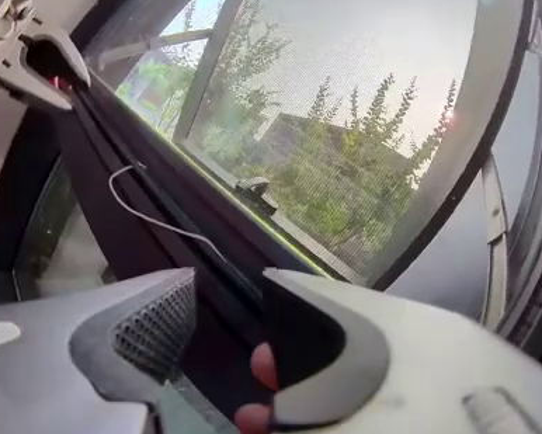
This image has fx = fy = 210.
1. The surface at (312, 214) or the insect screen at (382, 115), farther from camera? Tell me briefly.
The surface at (312, 214) is more distant.
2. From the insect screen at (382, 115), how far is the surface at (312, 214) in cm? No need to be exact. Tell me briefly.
Around 25 centimeters.
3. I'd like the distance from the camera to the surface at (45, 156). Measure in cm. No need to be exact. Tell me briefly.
Depth: 31 centimeters.
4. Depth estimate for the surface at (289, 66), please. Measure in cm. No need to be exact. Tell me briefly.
42 centimeters from the camera.
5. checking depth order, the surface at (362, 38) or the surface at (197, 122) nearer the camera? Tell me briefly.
the surface at (362, 38)
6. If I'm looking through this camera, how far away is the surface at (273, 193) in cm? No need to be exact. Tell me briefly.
About 53 centimeters.
